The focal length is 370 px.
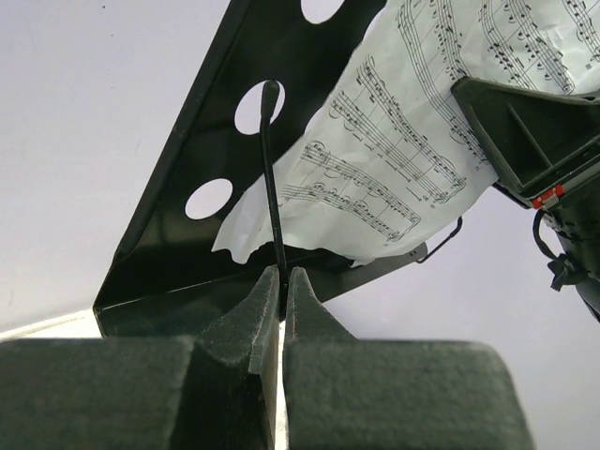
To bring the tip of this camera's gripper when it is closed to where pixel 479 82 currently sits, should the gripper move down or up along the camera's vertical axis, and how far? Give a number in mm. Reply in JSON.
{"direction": "up", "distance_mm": 108}

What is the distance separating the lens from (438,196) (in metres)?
0.270

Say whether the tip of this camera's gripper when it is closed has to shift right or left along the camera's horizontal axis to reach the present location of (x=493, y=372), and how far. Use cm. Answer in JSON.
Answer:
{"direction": "right", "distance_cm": 2.4}

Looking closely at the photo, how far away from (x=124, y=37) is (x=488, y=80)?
0.436m

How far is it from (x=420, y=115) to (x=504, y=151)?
0.061 m

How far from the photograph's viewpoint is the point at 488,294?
0.792 metres

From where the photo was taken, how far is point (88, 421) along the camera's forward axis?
0.029 m

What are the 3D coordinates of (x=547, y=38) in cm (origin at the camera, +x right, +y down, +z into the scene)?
(14.7, -11.5, 21.8)

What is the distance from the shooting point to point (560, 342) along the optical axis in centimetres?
73.0

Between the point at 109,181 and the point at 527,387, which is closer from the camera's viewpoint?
the point at 109,181

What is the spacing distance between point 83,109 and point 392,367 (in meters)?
0.553

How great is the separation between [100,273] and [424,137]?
0.609 m

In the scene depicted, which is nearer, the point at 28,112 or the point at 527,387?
the point at 28,112

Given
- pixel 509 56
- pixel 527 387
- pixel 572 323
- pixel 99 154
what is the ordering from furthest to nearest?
pixel 527 387 → pixel 572 323 → pixel 99 154 → pixel 509 56

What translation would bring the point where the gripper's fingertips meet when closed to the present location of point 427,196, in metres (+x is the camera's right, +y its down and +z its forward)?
(0.098, -0.043, 0.120)

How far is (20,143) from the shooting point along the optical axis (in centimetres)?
44.1

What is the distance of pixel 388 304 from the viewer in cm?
92.1

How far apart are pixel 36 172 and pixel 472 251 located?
79.9cm

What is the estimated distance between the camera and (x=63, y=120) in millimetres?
462

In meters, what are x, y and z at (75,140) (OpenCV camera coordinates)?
(-0.303, -0.119, 0.485)

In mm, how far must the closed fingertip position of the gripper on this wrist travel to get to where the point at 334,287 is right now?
145

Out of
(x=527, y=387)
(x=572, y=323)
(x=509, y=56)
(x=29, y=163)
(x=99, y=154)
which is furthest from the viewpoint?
(x=527, y=387)

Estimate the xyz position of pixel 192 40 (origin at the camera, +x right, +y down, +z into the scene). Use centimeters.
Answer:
(-15.6, -26.7, 51.5)

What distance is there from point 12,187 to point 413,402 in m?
0.576

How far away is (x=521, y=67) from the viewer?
224mm

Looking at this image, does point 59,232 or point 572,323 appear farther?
point 572,323

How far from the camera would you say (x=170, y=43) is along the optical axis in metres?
0.496
